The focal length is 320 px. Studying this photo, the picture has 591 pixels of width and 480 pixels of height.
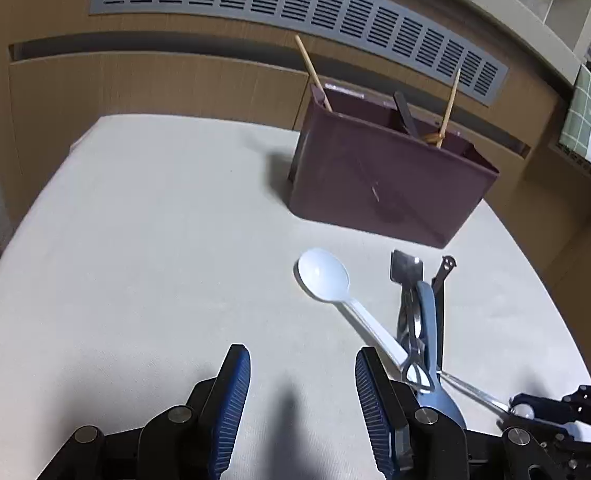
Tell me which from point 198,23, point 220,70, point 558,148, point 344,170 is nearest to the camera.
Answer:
point 344,170

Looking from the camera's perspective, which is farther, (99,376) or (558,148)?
(558,148)

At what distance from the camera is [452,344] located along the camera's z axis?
0.227 m

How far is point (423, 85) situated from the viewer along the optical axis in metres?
0.401

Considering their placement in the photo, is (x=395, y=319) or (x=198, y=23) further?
(x=198, y=23)

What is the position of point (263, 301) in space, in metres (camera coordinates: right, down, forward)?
(-0.022, 0.041, 0.214)

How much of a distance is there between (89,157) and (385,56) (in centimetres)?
38.0

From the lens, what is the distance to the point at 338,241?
0.283 m

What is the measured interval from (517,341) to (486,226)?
0.204 meters

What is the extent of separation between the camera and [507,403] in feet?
0.631

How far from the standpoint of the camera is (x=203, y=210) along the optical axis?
267mm

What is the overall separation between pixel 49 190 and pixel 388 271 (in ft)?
1.059

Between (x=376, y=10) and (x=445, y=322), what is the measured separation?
37.3cm

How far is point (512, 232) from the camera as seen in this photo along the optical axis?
0.631 metres

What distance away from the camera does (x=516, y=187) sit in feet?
1.781

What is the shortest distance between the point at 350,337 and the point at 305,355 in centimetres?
3.7

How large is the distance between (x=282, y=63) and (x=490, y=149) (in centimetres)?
37.9

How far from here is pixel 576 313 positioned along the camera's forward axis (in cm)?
64.1

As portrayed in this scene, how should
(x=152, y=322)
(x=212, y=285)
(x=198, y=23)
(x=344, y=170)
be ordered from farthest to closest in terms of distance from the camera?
(x=198, y=23), (x=344, y=170), (x=212, y=285), (x=152, y=322)

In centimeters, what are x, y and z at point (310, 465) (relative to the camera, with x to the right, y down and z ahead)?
(0.7, 11.7, 13.9)

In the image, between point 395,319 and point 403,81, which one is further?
point 403,81

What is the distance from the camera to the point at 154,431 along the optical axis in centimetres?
6.5

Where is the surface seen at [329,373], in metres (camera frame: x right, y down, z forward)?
(0.021, 0.082, 0.185)
